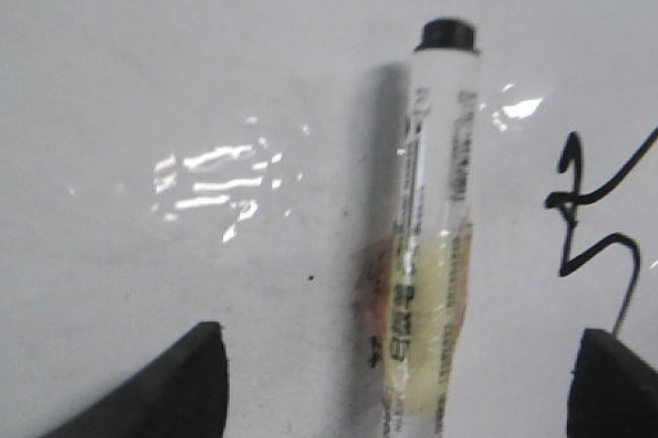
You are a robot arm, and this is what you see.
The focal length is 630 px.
Input: In camera terms, does the TCP go up or down to point at the marker at [434, 228]?
Output: up
Input: How far is the marker at [434, 228] beyond where the jaws currently end, along the gripper axis in inches?
Output: 1.4
Input: What is the lateral distance, with direction, from the gripper tips to the marker at [434, 228] in inches?
Output: right by 0.3
